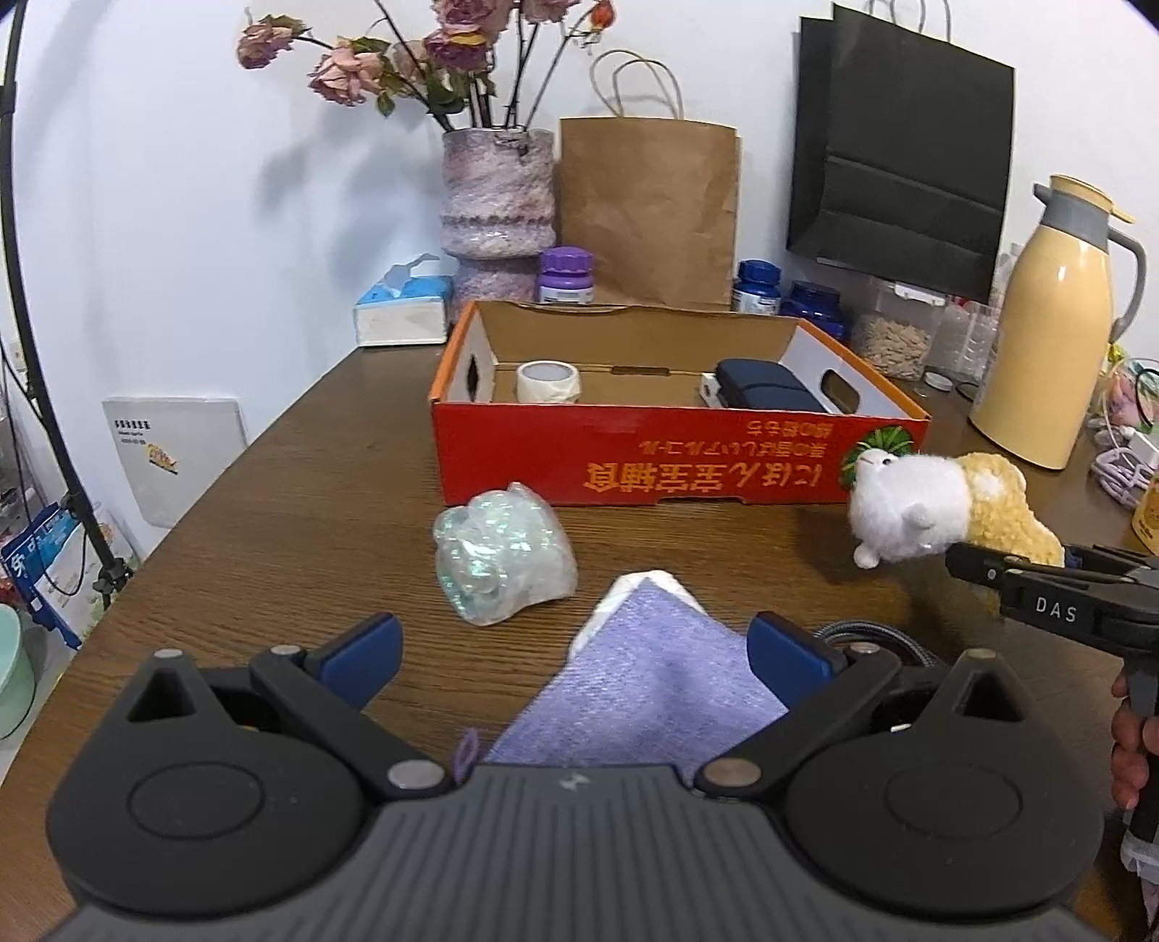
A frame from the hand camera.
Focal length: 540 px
If the plush toy drifted to the right in the image, would it gain clearance from the tape roll?
Yes

Which way would a fan aimed from the plush toy at the cup push the air, right or left as seen by the camera?
Left

A helper must lay a rope straight from the camera to one object. Which requires the shortest rope, the plush toy or the tape roll?
The plush toy

Suppose a camera move to centre the dark case at (761, 385) is too small. Which side of centre will the dark case at (761, 385) still be on, right or left?
Right

